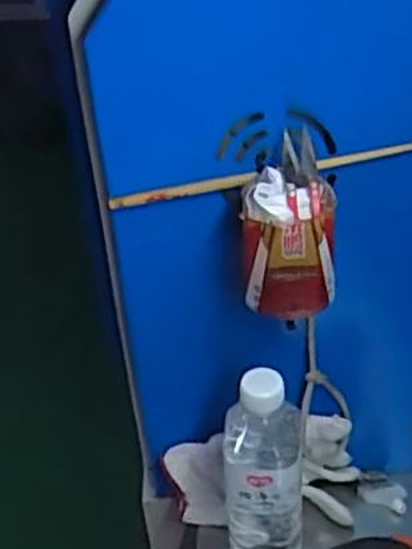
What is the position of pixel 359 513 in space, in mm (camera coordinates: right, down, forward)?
(145, 224, 720)

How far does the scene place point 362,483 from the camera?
2.398 feet

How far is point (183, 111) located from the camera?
1.003m

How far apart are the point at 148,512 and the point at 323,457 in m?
0.184

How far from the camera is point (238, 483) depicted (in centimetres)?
58.9

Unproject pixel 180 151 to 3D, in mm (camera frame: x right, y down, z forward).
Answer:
(-32, -166, 1040)

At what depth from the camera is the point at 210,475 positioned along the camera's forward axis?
0.706m

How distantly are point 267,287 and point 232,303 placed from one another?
11.1 centimetres

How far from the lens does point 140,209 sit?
595mm

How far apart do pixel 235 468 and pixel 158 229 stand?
0.632 feet

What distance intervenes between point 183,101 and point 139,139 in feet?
0.314

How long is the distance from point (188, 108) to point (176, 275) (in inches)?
16.72

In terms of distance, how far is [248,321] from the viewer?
646mm

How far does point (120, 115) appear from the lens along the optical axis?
41.58 inches

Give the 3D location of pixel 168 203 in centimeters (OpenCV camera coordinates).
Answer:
(-2.7, -5.4, 58.9)

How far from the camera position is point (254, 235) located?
0.522 m

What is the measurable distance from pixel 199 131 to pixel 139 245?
419 mm

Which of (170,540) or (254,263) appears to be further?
(170,540)

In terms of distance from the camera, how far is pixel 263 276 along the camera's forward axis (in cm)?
53.5
